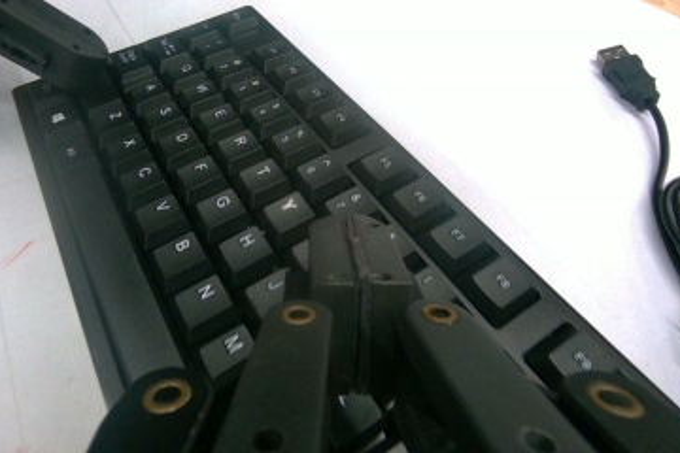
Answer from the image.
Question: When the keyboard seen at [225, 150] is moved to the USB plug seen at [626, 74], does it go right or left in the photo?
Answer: Right.

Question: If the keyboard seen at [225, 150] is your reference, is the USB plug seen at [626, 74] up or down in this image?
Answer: Up.

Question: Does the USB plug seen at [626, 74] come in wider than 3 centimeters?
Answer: No.

